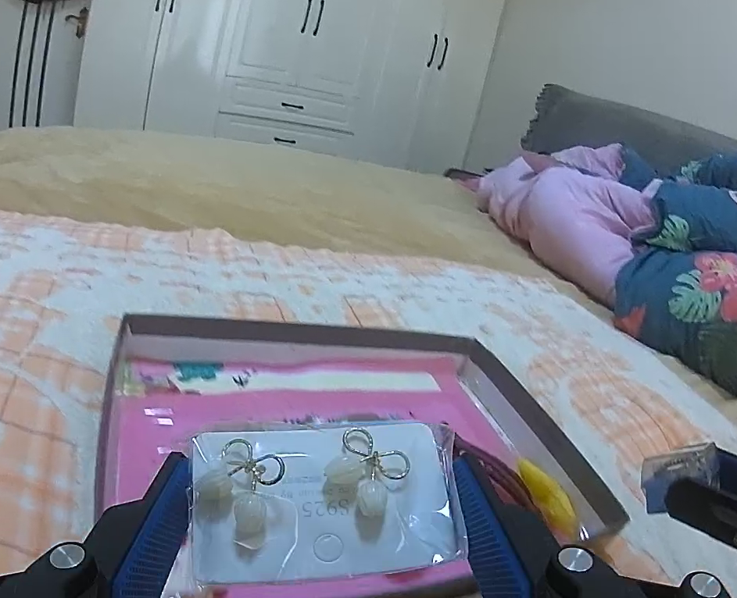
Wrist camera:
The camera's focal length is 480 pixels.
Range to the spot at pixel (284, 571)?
Approximately 9.7 cm
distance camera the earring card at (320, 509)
Approximately 10.7 cm
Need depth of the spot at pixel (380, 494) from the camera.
Approximately 11.1 cm
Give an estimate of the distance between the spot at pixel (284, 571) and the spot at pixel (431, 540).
Approximately 3.6 cm
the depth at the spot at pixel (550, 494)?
Approximately 27.4 cm
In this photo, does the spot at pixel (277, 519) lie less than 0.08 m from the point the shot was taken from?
No
